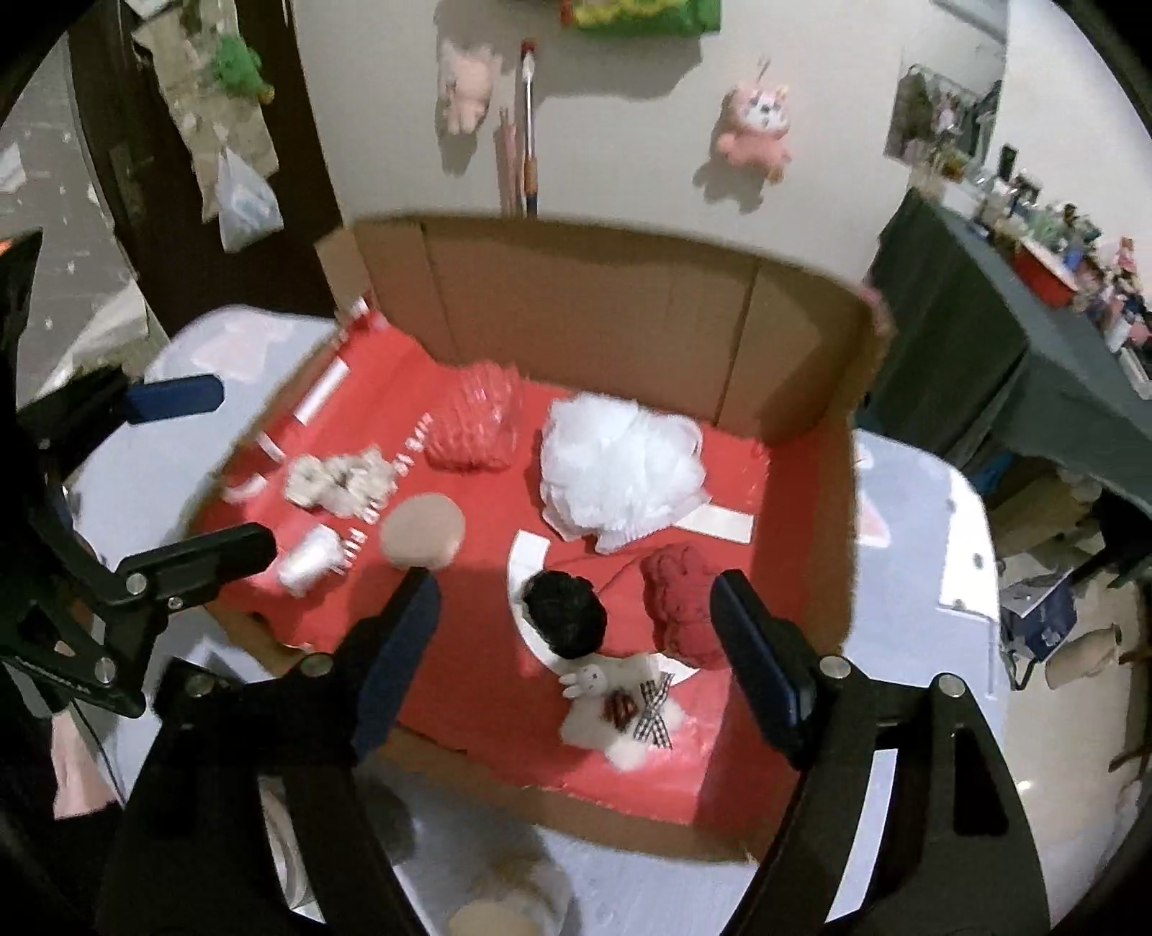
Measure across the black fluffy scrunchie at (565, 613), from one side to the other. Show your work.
Physical size ≈ 3.6 cm
Opposite edges: (538, 635), (594, 589)
Apparent size = √((594 - 538)² + (635 - 589)²) = 72 px
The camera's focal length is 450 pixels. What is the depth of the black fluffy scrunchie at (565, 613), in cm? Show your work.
Depth = focal length · physical size / apparent size = 450 · 3.6 / 72 = 22.5 cm
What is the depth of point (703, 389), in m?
0.28
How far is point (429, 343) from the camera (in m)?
0.34
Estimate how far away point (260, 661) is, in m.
0.17
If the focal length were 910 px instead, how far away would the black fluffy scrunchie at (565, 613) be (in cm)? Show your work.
Depth = focal length · physical size / apparent size = 910 · 3.6 / 72 = 45.5 cm
